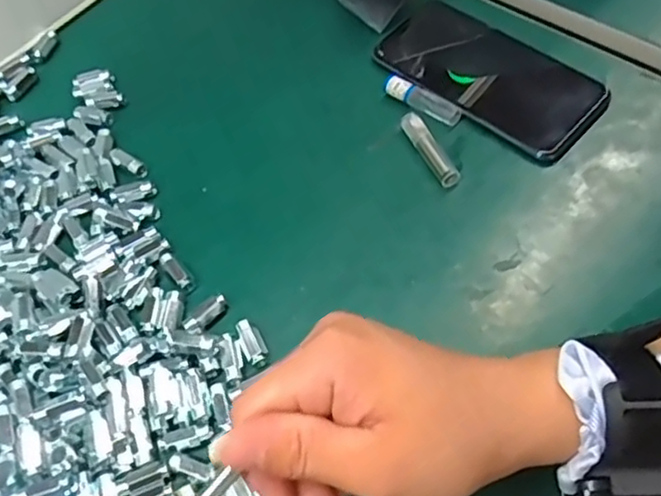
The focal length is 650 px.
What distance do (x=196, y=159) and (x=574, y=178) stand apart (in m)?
0.248

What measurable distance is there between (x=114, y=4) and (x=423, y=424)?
1.492 ft

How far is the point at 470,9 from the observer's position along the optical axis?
1.566ft

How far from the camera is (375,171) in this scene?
16.42 inches

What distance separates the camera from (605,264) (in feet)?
1.185

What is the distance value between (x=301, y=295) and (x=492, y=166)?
146mm

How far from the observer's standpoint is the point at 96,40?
20.72 inches

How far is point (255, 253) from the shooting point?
403 millimetres

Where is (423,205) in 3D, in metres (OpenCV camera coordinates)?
(0.058, -0.026, 0.400)

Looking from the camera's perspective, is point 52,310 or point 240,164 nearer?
point 52,310

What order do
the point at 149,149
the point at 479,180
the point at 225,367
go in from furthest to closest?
1. the point at 149,149
2. the point at 479,180
3. the point at 225,367

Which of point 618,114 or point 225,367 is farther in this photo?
point 618,114

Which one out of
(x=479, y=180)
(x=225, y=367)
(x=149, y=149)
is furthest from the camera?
(x=149, y=149)

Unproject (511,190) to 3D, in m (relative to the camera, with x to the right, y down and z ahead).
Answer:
(0.112, -0.036, 0.398)

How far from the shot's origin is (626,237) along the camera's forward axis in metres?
0.366

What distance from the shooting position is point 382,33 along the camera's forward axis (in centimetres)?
48.1

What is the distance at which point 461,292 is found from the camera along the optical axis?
1.210ft

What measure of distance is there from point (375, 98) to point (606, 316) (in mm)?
211

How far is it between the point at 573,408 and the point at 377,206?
0.189 m

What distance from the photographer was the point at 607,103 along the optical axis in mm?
410

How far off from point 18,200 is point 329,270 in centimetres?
21.8

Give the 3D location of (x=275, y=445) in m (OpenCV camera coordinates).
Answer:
(-0.020, 0.074, 0.245)

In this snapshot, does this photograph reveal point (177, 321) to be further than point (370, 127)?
No
